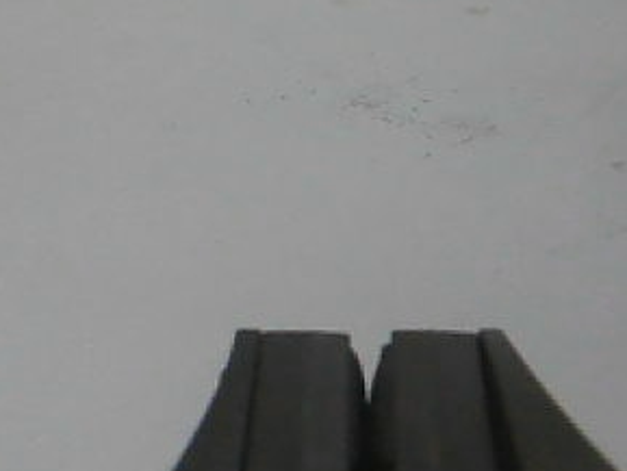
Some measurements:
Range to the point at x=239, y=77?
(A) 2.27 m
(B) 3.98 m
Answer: (A) 2.27 m
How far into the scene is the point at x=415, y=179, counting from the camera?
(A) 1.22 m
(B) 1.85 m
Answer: (B) 1.85 m
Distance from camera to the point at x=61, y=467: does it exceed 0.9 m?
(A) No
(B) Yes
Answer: (B) Yes
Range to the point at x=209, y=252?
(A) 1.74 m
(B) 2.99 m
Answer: (A) 1.74 m
